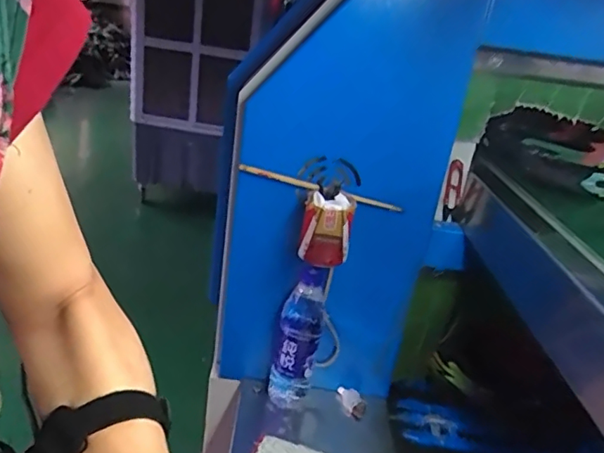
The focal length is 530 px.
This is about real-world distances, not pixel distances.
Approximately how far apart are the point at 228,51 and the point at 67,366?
267.4 centimetres

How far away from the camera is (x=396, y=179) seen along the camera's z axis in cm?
79.3

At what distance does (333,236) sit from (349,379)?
0.292 m

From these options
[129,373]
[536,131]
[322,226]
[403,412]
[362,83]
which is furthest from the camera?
[536,131]

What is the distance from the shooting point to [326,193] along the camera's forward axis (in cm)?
74.5

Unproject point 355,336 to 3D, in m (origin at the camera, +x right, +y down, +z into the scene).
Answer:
(0.085, 0.176, 0.857)

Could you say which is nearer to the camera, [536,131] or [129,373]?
[129,373]

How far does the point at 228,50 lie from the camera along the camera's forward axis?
110.31 inches

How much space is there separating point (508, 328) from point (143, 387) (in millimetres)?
767

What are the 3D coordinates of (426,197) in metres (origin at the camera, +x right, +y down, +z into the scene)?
(0.176, -0.041, 0.766)

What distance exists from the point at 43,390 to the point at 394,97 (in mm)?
594

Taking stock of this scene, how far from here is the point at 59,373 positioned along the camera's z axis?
0.341 m

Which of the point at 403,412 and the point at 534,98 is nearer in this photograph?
the point at 534,98

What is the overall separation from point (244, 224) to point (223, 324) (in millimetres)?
177

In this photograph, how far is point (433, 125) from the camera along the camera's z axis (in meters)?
0.736

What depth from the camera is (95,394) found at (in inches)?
12.93

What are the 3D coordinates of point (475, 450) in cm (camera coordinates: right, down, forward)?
(28.3, 36.5, 88.3)

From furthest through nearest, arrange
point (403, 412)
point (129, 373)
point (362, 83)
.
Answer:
1. point (403, 412)
2. point (362, 83)
3. point (129, 373)

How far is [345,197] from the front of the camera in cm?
72.0

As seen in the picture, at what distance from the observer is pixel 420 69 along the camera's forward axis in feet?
2.393

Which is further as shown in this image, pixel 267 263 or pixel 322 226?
pixel 267 263

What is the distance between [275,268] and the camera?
78.9cm

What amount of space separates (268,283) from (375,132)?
0.277 metres
